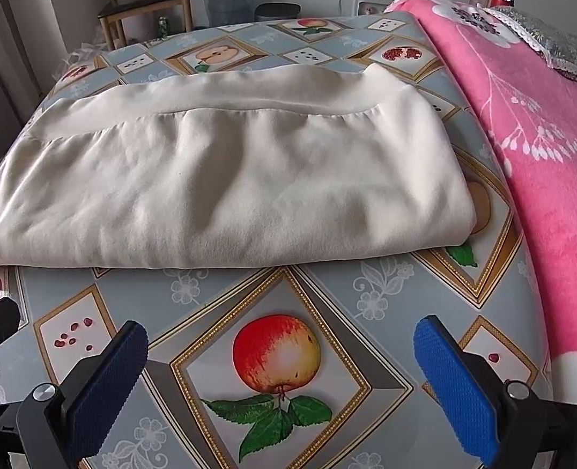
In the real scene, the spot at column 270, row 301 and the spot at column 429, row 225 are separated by 12.9 centimeters, point to point.
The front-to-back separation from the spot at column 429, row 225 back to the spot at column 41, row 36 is 87.4 centimeters.
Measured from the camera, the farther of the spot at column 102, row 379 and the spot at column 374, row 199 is the spot at column 374, row 199.
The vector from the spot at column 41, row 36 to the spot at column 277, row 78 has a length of 169.0 centimeters.
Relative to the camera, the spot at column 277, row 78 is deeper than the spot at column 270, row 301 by 11.3 centimeters.
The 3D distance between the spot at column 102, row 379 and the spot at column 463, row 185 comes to 26.6 centimeters.
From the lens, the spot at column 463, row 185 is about 23.9 centimeters away.
